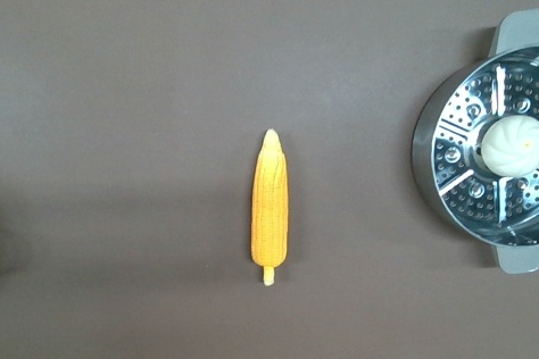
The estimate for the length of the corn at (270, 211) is 21 cm.
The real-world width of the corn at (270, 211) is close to 5 cm.
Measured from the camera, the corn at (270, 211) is 57 cm away.
